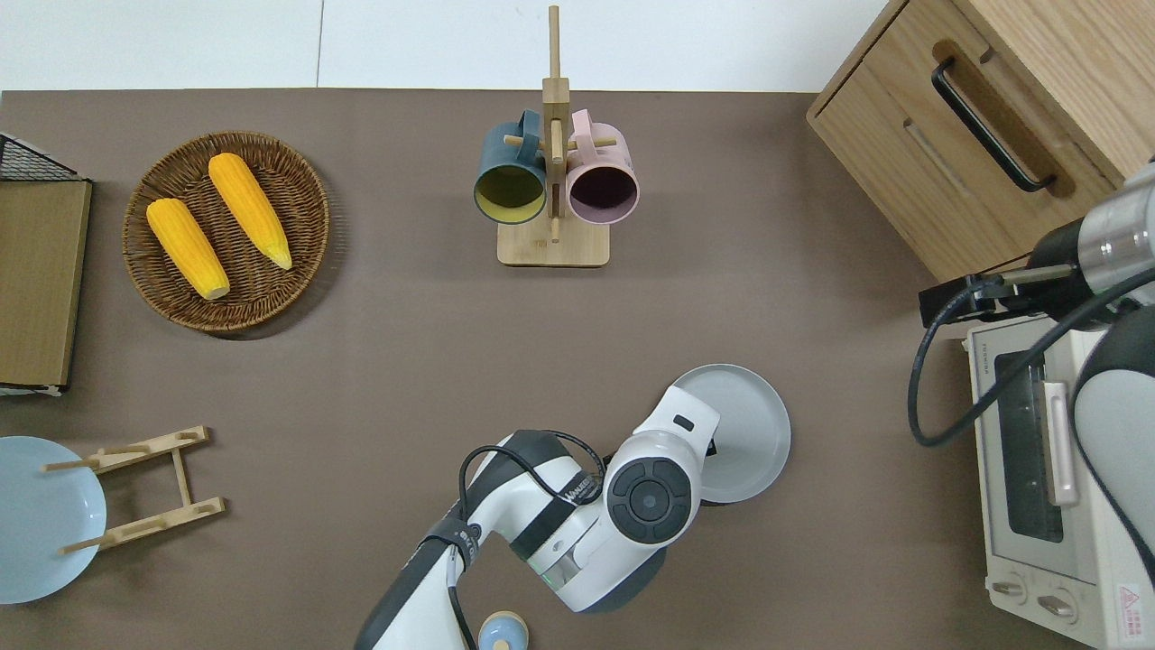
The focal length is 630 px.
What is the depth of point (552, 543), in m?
0.546
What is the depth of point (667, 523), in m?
0.503
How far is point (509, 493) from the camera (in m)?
0.546
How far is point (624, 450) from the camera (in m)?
0.540
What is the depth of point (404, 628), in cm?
42.7
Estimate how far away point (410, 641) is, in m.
0.420
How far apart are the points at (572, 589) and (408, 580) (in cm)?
15.4
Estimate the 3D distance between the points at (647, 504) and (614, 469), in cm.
3.8
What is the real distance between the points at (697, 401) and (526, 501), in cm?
21.6
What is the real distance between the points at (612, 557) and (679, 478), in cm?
8.9
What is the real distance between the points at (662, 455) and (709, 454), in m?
0.237
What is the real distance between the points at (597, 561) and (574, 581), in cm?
3.2
